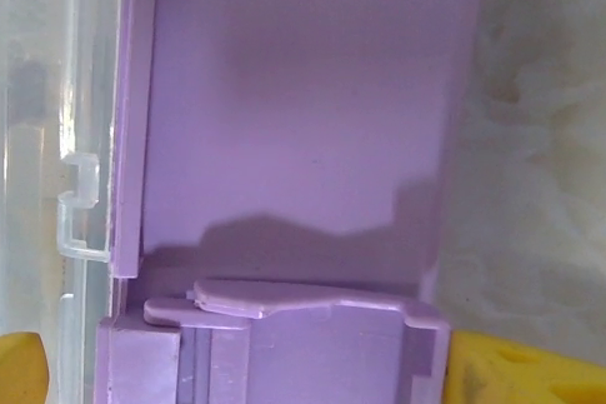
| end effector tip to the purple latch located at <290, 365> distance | 1.3 centimetres |
